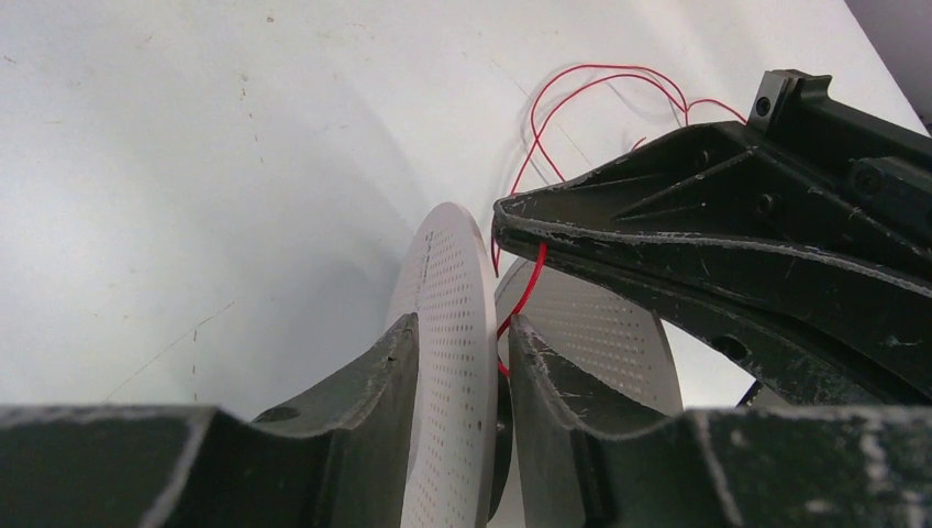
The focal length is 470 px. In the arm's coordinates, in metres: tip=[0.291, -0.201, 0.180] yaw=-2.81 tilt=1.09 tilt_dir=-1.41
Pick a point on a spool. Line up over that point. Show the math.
Spool: pixel (448, 265)
Where the gripper would land: (464, 325)
Gap right in the image ~ 0.003 m
Gap up in the image ~ 0.023 m
Image right, in the arm's axes = (cos(yaw), sin(yaw)) = (cos(-2.81), sin(-2.81)) = (-0.946, -0.326)
Image up, in the arm's axes = (-sin(yaw), cos(yaw)) = (0.326, -0.946)
Move = gap right * image right + gap up * image up = 0.003 * (-0.946, -0.326) + 0.023 * (0.326, -0.946) = (0.005, -0.023) m
New position = tip + move = (0.291, -0.201) + (0.005, -0.023) = (0.296, -0.224) m
Length of the move = sqrt(0.005**2 + (-0.023)**2) = 0.024 m
Lined up to begin with (within 0.02 m)? 0.024 >= 0.02, so no
